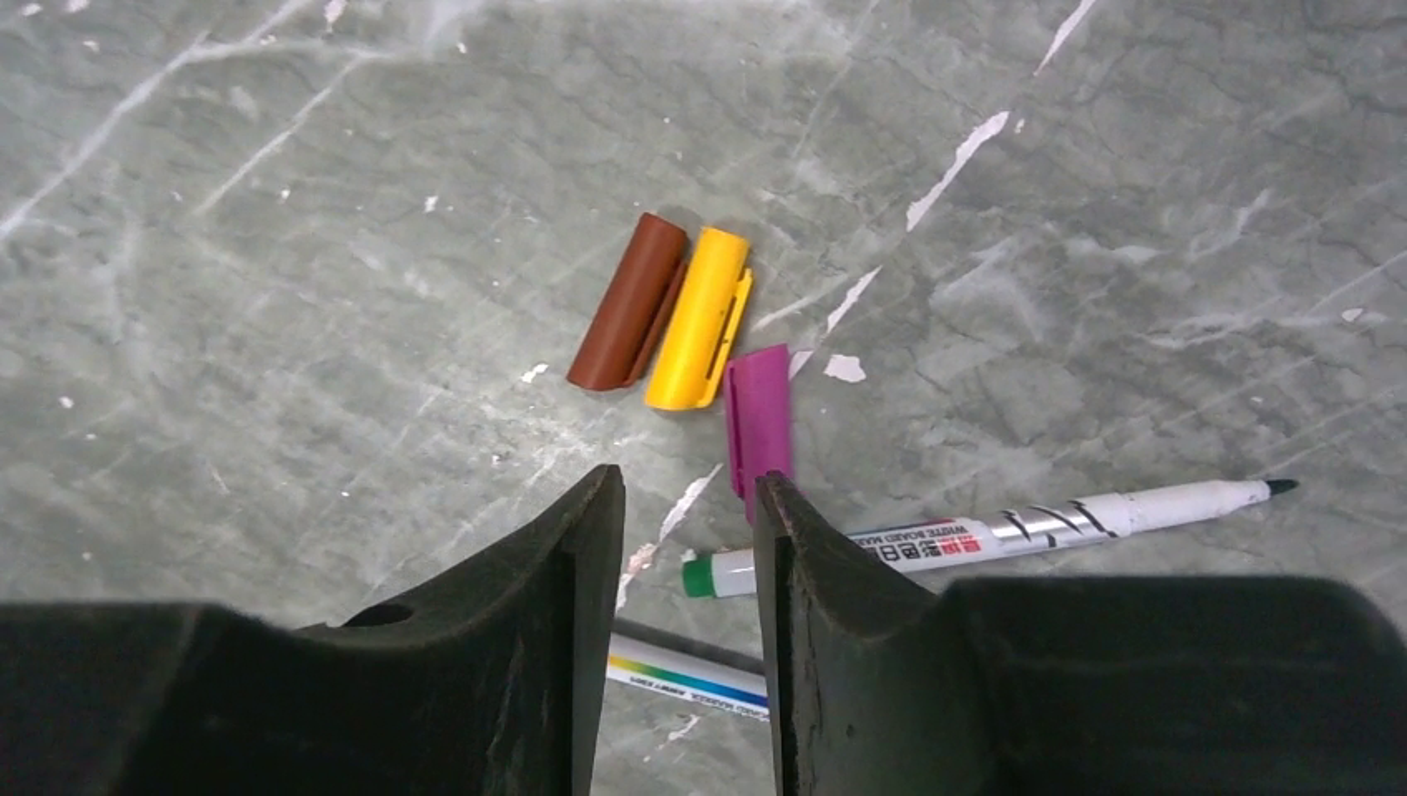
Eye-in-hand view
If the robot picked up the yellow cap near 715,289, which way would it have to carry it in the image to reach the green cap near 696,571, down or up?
Down
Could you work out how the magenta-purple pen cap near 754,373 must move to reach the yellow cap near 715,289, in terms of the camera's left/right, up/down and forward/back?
Left: 0.8 centimetres, up: 1.8 centimetres, back: 0.3 centimetres
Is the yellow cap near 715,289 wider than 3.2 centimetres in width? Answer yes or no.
No
